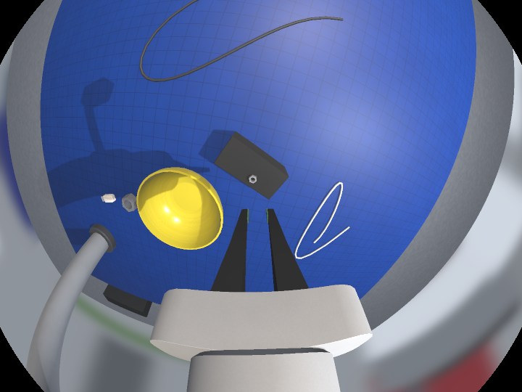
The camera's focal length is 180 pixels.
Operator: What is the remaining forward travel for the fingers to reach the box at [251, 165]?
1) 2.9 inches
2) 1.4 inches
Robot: 1
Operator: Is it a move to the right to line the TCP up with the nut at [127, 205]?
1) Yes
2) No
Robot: 2
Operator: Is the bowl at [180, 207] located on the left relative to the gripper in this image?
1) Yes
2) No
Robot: 1
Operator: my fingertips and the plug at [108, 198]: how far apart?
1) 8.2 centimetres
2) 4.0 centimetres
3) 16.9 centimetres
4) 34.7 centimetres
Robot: 4
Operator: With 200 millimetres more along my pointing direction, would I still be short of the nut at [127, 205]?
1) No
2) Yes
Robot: 1
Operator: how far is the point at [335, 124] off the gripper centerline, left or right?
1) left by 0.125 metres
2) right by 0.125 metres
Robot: 2
